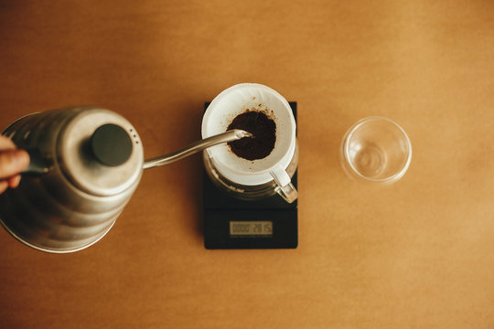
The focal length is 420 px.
How far does the digital number display at (251, 228) extend at its longest?
5.4 cm
From this photo, how wide is the dripper handle at (284, 185)?
1.9 cm
What's the actual width across the kettle lid?
7.3 cm
Tell me which of the dripper handle at (284, 185) and the empty glass cup sits nearer to the lens.
The dripper handle
which one is more distant the wet coffee grounds or the kettle lid
The wet coffee grounds
Could you tell me whether the black scale at (249, 218) would fit into a gap 20 cm wide? (Y/N)
Y
